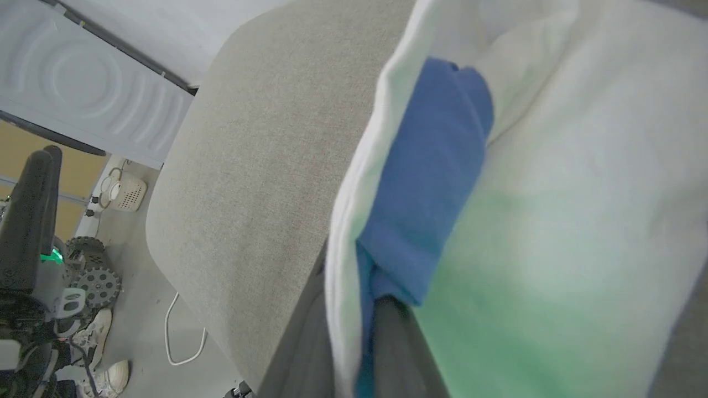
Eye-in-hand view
Is it the spot at 165,312 or the spot at 263,182 that's closer to the camera?
spot at 263,182
Locate a shoe with one point.
113,378
Report the point-to-point distance between the spot at 182,21 and the spot at 264,262. Report lengths in inches. Just the number.
35.9
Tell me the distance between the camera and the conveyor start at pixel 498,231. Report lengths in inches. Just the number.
not in view
